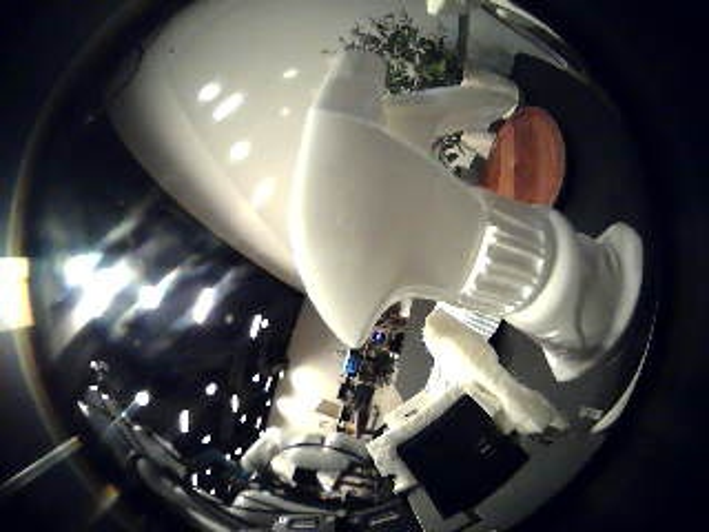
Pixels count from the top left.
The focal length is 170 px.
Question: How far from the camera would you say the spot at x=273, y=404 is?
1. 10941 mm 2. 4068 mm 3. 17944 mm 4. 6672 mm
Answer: 2

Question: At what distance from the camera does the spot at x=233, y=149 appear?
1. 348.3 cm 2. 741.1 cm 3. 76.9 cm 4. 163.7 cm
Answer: 3

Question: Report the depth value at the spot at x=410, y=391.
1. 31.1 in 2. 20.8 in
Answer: 2

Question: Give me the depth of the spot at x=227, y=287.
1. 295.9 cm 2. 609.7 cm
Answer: 1

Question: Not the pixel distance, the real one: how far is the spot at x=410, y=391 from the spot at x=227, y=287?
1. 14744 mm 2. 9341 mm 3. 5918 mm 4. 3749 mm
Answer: 4

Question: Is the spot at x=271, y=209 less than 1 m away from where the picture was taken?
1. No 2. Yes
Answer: 1

